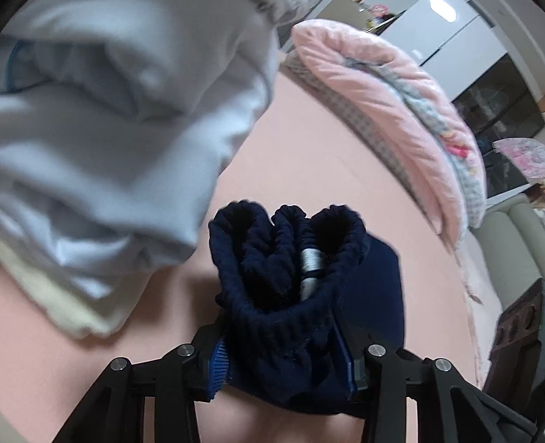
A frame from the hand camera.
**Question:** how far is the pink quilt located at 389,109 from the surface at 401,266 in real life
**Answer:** around 47.6 cm

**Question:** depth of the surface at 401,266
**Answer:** around 36.4 cm

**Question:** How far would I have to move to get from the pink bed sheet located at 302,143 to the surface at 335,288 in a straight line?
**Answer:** around 36.3 cm

